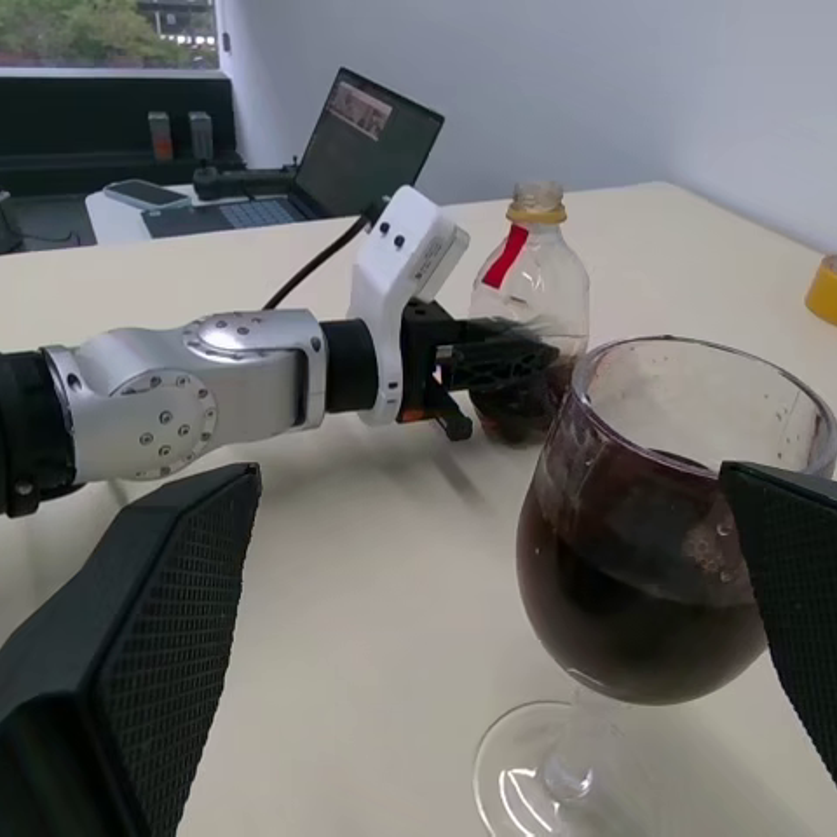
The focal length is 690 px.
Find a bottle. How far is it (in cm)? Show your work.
Location: (530, 283)
Endpoints: (527, 442), (532, 184)
Size in pixels = √((532 - 527)² + (442 - 184)²) = 258 px
Actual size ≈ 14.3 cm
Distance from the camera = focal length · actual size / size in pixels = 690 · 14.3 / 258 = 38.2 cm
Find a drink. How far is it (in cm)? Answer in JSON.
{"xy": [635, 619], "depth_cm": 15.9}
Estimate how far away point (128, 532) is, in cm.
7.4
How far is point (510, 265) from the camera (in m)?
0.358
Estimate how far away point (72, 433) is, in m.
0.268
